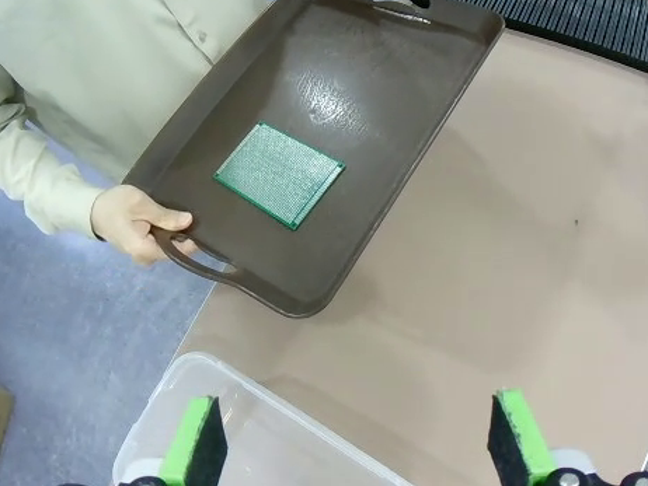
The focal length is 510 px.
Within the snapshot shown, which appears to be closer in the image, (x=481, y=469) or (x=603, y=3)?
(x=481, y=469)

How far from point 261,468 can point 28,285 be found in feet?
5.875

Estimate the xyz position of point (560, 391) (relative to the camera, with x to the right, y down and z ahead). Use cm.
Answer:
(26.7, 17.0, 51.7)

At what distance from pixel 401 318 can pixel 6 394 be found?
71.11 inches

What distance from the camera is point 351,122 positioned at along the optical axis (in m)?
0.519

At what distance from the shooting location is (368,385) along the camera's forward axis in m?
0.578

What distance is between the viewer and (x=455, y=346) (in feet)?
1.868

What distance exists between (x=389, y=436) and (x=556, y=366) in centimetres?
20.9

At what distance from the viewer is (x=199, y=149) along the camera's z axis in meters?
0.575

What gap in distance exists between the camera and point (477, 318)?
57.6 centimetres

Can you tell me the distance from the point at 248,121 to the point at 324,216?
6.50 inches

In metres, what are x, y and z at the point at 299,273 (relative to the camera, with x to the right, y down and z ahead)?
(-0.023, 0.029, 0.471)

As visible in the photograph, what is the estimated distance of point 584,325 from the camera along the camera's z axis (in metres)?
0.537

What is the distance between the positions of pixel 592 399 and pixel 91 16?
72.1 cm

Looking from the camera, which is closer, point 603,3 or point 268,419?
point 268,419

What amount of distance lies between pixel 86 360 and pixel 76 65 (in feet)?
4.717

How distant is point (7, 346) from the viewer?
1824 millimetres

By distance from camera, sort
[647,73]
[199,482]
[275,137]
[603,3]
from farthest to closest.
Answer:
[603,3] > [647,73] > [275,137] > [199,482]

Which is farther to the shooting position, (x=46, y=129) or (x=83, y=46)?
(x=46, y=129)

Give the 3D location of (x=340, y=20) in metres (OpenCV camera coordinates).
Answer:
(0.017, -0.277, 0.589)

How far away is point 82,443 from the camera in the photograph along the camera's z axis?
1561 mm

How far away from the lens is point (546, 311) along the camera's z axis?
1.825 feet

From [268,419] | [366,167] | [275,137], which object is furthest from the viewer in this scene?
[268,419]
